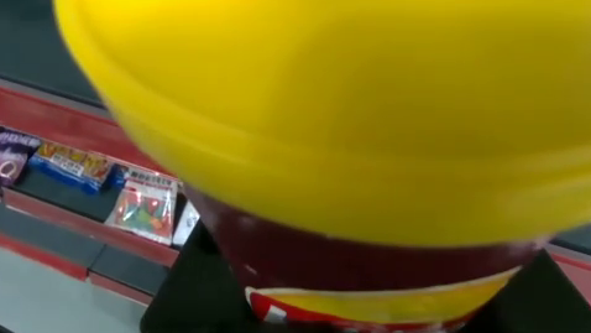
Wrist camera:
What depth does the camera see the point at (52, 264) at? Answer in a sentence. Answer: That's 114.4 cm.
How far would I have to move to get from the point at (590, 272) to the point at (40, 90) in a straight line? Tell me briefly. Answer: Best guess: 43.8 cm.
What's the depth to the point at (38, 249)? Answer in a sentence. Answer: The camera is 114.7 cm from the point at (38, 249).
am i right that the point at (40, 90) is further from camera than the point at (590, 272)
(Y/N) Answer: Y
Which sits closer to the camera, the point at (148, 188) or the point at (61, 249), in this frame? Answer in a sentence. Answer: The point at (148, 188) sits closer.
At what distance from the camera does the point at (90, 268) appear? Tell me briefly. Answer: 112.2 cm, roughly.
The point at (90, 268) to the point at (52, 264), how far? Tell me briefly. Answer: approx 11.4 cm
